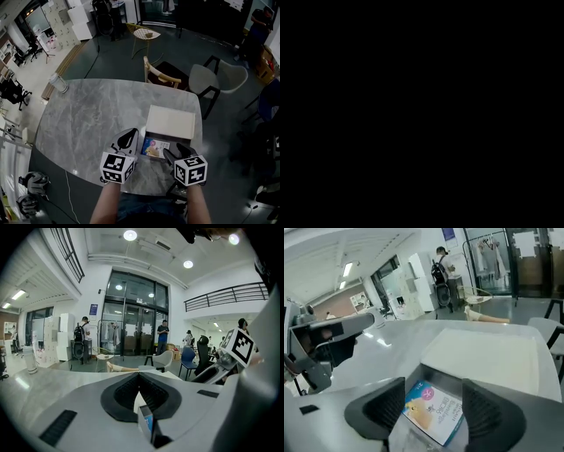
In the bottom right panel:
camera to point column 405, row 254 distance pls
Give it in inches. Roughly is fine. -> 112 inches from the camera.
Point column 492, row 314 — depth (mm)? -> Maybe 1790 millimeters.
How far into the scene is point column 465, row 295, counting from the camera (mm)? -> Roughly 2541 millimeters.
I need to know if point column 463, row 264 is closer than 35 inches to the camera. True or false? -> False
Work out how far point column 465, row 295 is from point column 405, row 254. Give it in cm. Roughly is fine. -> Straight line: 243 centimeters.
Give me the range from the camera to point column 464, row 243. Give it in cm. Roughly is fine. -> 174 centimeters.
